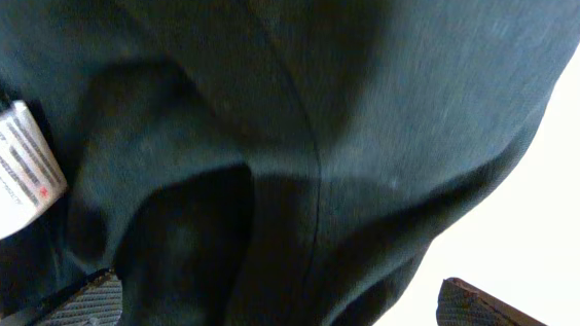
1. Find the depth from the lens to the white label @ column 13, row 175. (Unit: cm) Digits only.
8.6
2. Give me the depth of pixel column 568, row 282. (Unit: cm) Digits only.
22.1
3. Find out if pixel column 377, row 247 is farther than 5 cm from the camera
Yes
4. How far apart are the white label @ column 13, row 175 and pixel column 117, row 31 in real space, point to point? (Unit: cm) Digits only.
4.7
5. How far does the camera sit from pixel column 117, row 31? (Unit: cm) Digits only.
8.9
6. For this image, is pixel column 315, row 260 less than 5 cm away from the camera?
No
